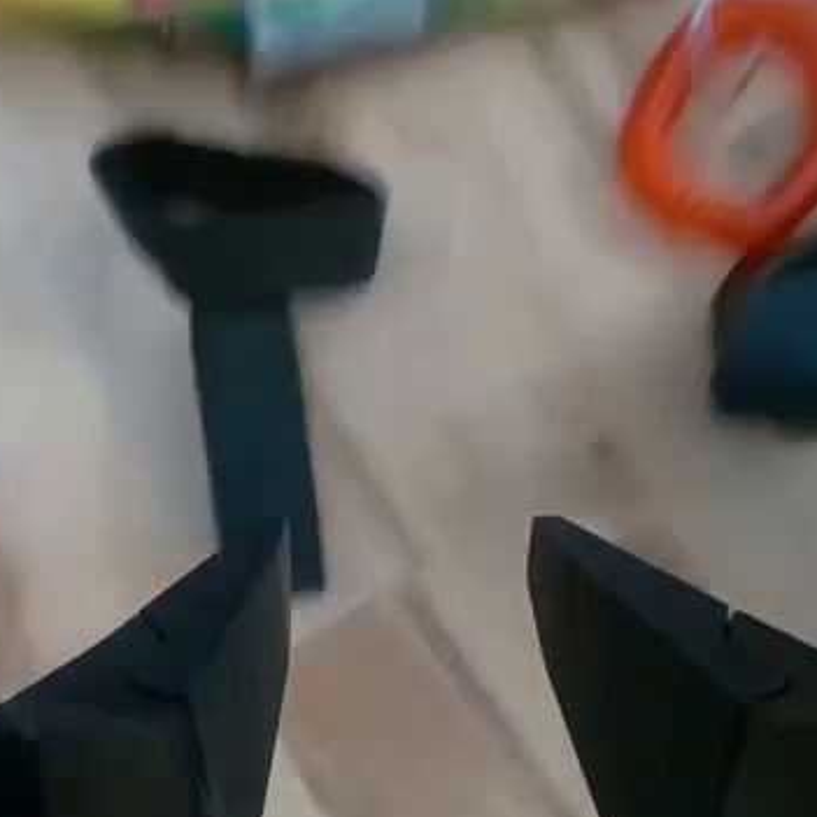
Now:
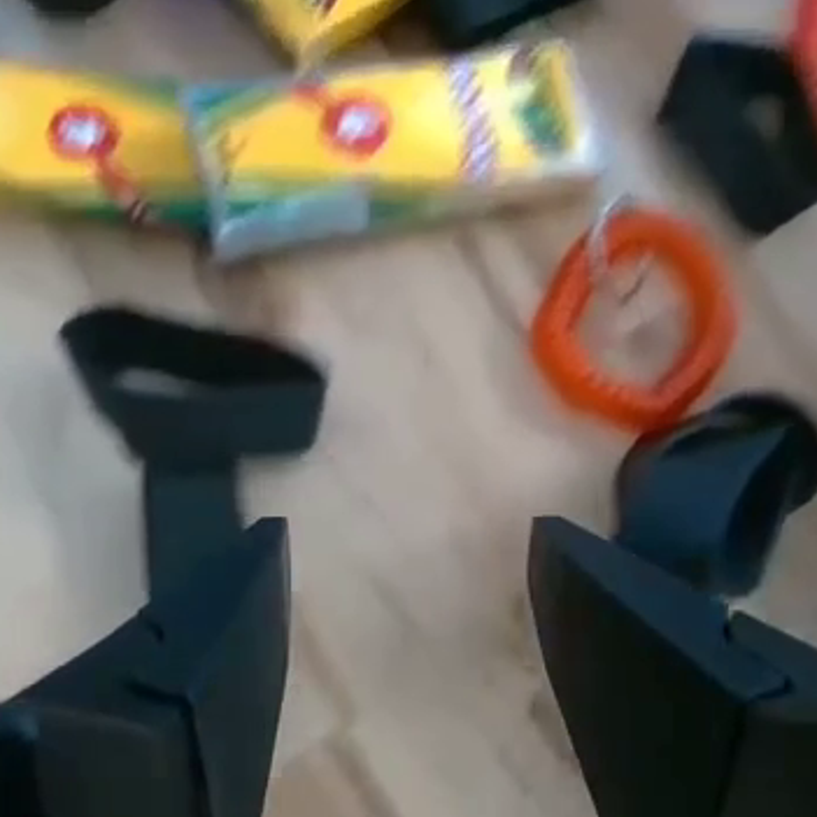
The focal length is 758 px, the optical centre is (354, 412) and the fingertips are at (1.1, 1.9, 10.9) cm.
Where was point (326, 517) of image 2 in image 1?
[390, 357]
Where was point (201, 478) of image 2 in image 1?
[253, 318]
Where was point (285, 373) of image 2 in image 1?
[337, 201]
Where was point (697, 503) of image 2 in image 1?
[811, 331]
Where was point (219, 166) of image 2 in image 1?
out of view
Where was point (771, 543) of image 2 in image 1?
out of view
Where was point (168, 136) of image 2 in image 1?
out of view
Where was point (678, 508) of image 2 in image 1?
[789, 337]
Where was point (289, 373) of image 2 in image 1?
[342, 200]
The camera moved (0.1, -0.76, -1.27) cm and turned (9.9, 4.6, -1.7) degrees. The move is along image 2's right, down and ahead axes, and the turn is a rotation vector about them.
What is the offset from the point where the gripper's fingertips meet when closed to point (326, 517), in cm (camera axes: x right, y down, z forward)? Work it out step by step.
In image 1: (390, 357)
Lens distortion: small
Corrected for the turn = (390, 357) rotated by (-9.9, -4.6, 1.7) degrees = (329, 489)
Parallax in y = 489 - 517 = -28 px
Pixels from centre = 489 - 412 = 77 px
Depth = (focal length * move down - pixels from centre * move ahead) / parallax = (758 * (-0.76) - 77 * (-1.27)) / (-28) = (-576.08 - (-97.79)) / (-28) = -478.29 / (-28) = 17.1 cm
Right of the camera = (x - centre x) * depth / focal length = (326 - 354) * 17.1 / 758 = -0.6 cm
Down from the camera = (y - centre y) * depth / focal length = (517 - 412) * 17.1 / 758 = 2.4 cm
Offset = (right, down, depth) - fingertips = (-0.6, 2.4, 17.1) - (1.1, 1.9, 10.9) = (-1.7, 0.5, 6.2) cm
Would closing now pinch that exact spot? no
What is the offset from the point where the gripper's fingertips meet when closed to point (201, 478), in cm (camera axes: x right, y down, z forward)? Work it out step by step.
In image 1: (253, 318)
Lens distortion: small
Corrected for the turn = (253, 318) rotated by (-9.9, -4.6, 1.7) degrees = (192, 445)
Parallax in y = 445 - 478 = -33 px
Pixels from centre = 445 - 412 = 33 px
Depth = (focal length * move down - pixels from centre * move ahead) / parallax = (758 * (-0.76) - 33 * (-1.27)) / (-33) = (-576.08 - (-41.91)) / (-33) = -534.17 / (-33) = 16.2 cm
Right of the camera = (x - centre x) * depth / focal length = (201 - 354) * 16.2 / 758 = -3.3 cm
Down from the camera = (y - centre y) * depth / focal length = (478 - 412) * 16.2 / 758 = 1.4 cm
Offset = (right, down, depth) - fingertips = (-3.3, 1.4, 16.2) - (1.1, 1.9, 10.9) = (-4.4, -0.5, 5.3) cm
Would closing now pinch that exact spot? no
